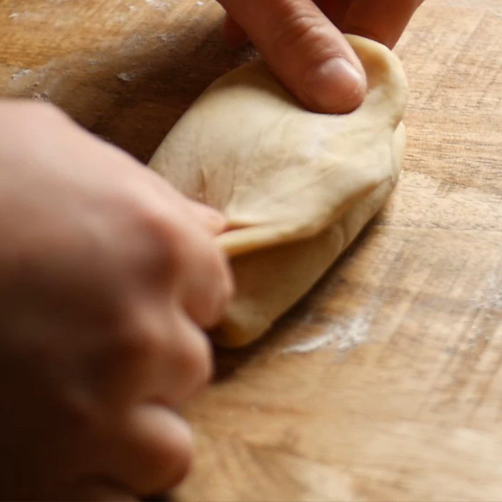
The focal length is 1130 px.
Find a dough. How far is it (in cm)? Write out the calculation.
Location: (285, 179)
Edge pixels: (215, 339), (363, 38)
Size in pixels = sqrt((363 - 215)^2 + (339 - 38)^2) = 335 px
True size: about 11.0 cm
Depth = focal length * true size / size in pixels = 1130 * 11.0 / 335 = 37.1 cm
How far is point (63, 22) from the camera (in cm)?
50.4
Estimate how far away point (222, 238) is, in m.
0.350
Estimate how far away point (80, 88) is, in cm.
46.5
